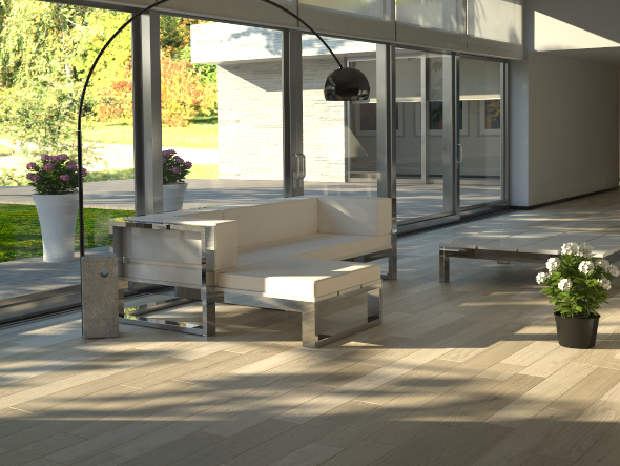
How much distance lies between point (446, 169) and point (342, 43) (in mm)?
2937

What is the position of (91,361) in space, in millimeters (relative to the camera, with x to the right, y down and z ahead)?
(-1145, 672, 4877)

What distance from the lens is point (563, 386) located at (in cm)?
442

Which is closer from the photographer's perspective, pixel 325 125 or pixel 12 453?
pixel 12 453

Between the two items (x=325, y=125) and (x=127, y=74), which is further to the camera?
(x=325, y=125)

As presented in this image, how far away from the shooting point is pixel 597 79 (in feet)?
51.9

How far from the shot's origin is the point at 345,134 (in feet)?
30.0

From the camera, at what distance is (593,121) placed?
1569 cm

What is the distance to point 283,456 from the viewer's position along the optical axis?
3.50 meters

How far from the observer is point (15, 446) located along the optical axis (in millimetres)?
3581

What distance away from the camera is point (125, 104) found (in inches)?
261

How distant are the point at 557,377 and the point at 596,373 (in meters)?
0.21

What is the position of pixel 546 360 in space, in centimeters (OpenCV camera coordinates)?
(121, 65, 491)

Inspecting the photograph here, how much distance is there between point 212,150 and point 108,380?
3.18m

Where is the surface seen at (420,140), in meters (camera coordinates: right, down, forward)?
(1.27, -1.07, 10.76)

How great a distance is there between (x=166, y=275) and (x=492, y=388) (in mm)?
2200

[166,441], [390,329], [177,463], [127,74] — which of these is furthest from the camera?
[127,74]

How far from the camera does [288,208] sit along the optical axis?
277 inches

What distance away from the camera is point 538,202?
13582mm

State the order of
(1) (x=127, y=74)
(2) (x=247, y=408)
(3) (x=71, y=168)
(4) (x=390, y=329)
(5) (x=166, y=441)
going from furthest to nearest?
(1) (x=127, y=74) → (3) (x=71, y=168) → (4) (x=390, y=329) → (2) (x=247, y=408) → (5) (x=166, y=441)

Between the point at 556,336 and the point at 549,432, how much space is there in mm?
1756

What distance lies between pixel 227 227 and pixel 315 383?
1418 mm

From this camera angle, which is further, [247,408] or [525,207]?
[525,207]
